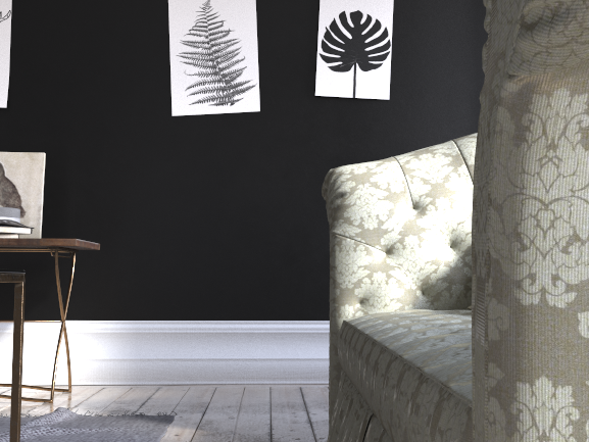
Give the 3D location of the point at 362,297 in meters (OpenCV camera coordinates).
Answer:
(0.22, 0.25, 2.92)

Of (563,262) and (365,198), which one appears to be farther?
(365,198)

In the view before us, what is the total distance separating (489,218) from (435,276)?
2192 mm

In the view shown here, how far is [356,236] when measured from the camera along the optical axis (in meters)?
2.95

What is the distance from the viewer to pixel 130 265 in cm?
479

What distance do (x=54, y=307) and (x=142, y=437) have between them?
1.82 meters

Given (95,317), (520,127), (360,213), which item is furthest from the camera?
(95,317)

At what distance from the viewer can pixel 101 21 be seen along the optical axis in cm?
487

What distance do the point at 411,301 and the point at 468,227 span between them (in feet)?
1.01

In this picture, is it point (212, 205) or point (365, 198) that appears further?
point (212, 205)

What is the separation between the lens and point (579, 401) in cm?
71

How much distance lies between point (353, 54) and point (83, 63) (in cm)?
143

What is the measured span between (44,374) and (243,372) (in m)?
1.00

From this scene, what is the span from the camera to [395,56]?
490 centimetres

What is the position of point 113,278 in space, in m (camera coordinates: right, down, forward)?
(-0.93, 0.30, 4.78)

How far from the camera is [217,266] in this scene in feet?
15.7

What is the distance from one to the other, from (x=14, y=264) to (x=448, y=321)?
3.25 metres

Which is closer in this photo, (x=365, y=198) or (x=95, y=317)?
(x=365, y=198)

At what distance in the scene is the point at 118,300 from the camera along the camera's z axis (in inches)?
188

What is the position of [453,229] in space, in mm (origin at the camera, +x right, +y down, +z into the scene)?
(524, 27, 2950)

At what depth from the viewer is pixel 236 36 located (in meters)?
4.88

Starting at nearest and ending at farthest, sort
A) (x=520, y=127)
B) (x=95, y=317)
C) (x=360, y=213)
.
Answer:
(x=520, y=127), (x=360, y=213), (x=95, y=317)

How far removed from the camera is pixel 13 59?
4.84 m
